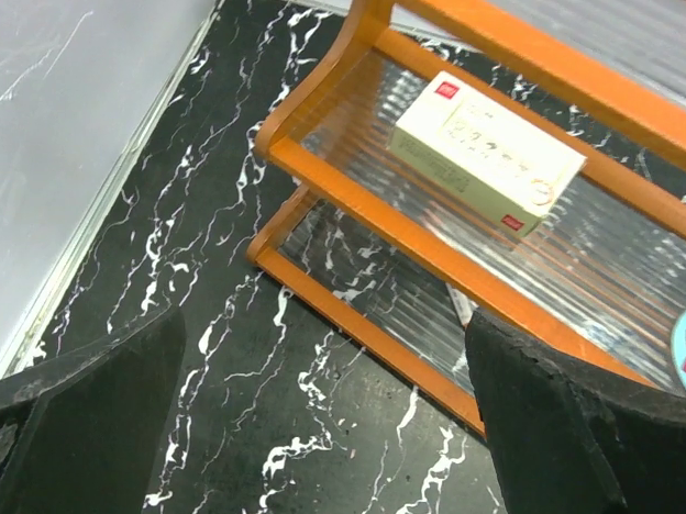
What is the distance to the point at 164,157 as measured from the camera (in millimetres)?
507

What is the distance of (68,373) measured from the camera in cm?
9.0

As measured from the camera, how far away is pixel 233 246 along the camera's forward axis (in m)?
0.474

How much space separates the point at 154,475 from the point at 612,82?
1.404 feet

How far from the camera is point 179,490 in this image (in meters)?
0.396

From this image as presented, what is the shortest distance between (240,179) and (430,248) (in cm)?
26.5

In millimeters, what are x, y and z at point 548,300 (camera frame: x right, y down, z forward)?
(130, 28, 305)

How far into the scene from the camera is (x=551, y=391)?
0.094 metres

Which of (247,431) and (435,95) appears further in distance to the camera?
(247,431)

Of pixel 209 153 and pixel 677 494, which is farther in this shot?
pixel 209 153

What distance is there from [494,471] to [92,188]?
0.476 m

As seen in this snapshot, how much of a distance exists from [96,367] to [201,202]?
0.413m

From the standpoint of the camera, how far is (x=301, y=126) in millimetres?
340

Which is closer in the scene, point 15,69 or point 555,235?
point 555,235

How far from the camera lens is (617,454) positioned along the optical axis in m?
0.073

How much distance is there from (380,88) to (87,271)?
1.085 ft

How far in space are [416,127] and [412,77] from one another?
7.0cm

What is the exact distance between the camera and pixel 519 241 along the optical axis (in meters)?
0.319

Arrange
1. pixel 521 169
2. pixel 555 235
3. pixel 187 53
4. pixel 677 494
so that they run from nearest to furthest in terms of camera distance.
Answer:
pixel 677 494 < pixel 521 169 < pixel 555 235 < pixel 187 53

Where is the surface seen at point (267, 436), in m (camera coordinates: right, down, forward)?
(-0.067, 0.158, 0.414)

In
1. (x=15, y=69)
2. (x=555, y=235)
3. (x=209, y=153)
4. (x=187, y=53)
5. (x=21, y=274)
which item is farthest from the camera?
(x=187, y=53)

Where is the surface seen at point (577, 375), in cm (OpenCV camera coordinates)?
(4.6, 2.3, 9.4)

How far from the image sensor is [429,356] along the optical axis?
17.45 inches
